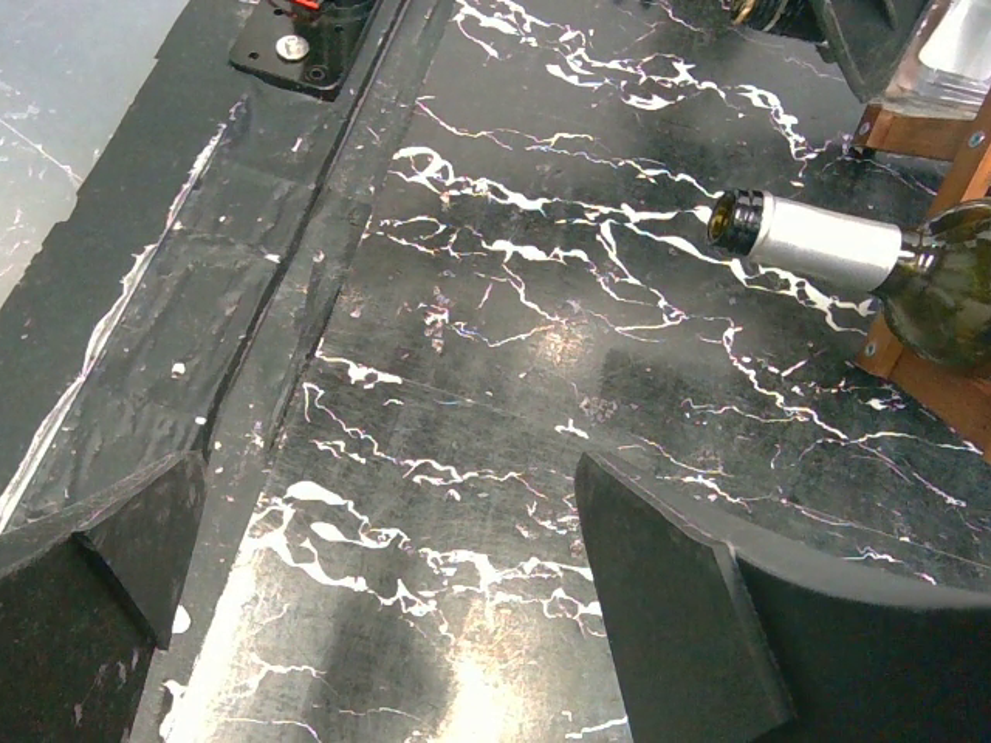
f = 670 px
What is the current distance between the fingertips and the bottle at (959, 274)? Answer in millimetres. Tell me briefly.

Distance from the fingertips to the bottle at (959, 274): 261 millimeters.

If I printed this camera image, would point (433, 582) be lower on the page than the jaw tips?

Yes.

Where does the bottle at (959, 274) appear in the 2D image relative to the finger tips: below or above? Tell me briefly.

The bottle at (959, 274) appears above the finger tips in the 2D image.

